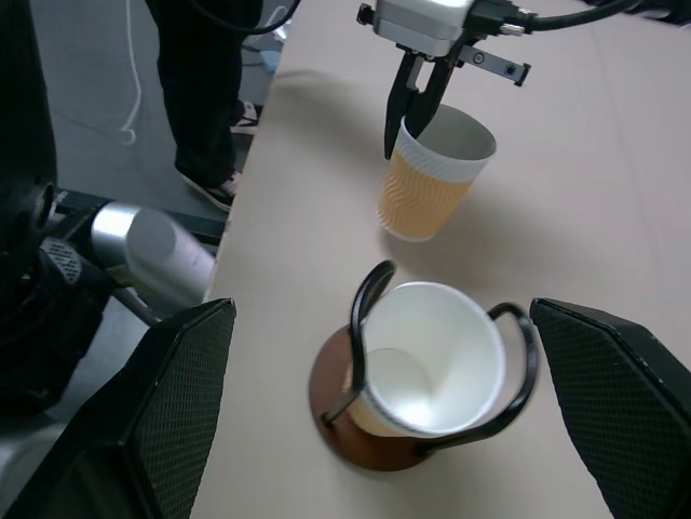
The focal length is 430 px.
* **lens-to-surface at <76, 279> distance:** 0.39 m
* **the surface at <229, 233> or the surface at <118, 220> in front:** the surface at <229, 233>
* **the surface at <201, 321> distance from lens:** 0.08 m
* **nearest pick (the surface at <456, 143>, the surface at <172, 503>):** the surface at <172, 503>
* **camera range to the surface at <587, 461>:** 0.08 m
